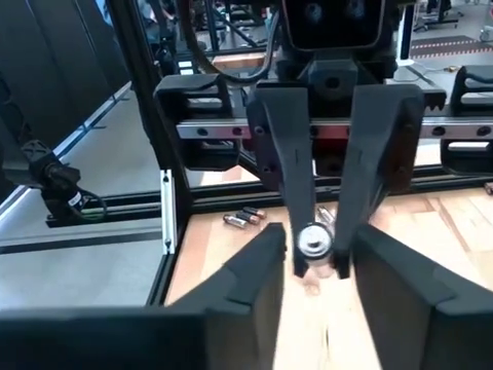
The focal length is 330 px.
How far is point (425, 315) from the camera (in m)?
0.06
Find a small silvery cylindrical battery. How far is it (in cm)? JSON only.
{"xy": [313, 237], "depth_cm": 11.4}
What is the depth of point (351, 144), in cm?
13.9
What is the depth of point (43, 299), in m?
1.60
